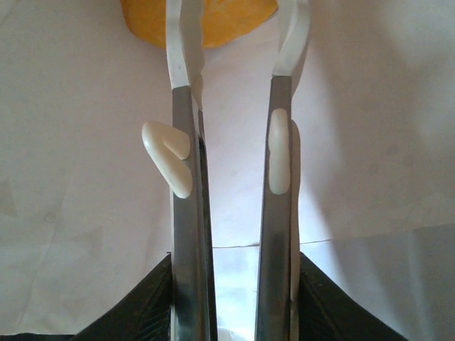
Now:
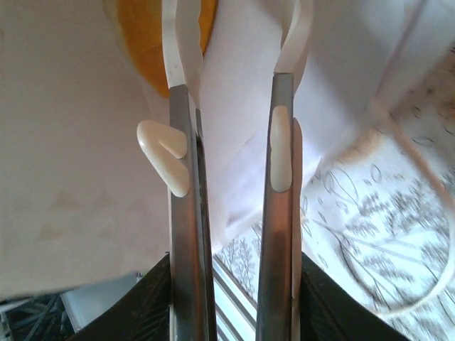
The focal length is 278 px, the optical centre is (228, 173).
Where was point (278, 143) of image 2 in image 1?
moved
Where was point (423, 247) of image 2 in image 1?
out of view
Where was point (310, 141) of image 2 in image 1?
hidden
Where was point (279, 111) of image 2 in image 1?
moved
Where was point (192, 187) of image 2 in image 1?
moved
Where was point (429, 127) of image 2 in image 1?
out of view
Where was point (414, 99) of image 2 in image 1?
out of view
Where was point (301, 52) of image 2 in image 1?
moved
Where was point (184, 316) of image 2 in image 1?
on the gripper
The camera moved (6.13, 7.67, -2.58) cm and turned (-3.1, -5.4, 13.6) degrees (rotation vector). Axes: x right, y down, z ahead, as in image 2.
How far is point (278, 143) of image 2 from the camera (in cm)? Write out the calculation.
In image 1: it moved, so can't triangulate
Depth by eye ≈ 8.5 cm
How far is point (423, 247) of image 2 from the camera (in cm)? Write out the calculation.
In image 1: out of view, so can't triangulate
Depth by eye ≈ 14.2 cm
